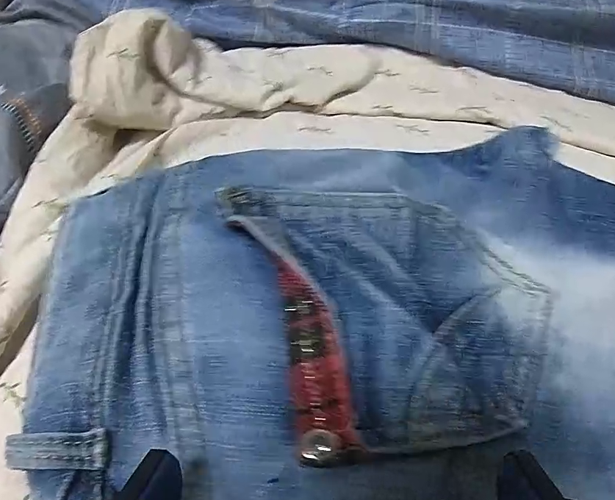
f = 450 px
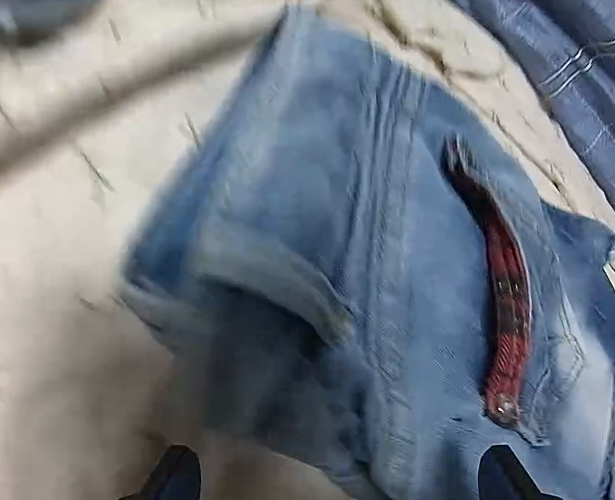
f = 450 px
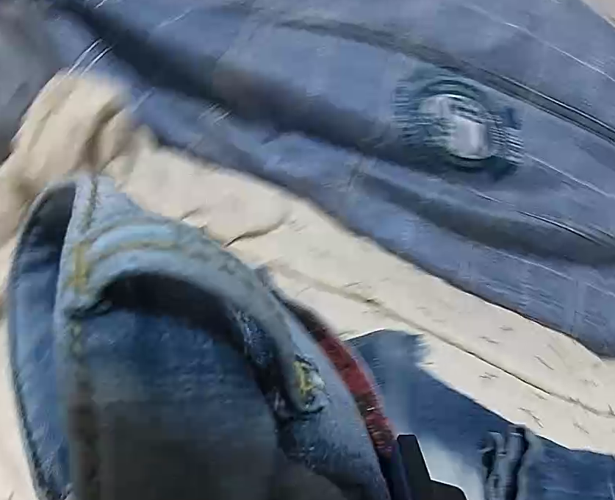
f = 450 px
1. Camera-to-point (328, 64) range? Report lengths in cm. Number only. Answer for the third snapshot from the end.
39.1
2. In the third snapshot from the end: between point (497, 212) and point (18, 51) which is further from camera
point (18, 51)
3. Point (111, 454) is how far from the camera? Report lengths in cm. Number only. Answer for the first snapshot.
12.5
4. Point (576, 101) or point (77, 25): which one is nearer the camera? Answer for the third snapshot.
point (77, 25)
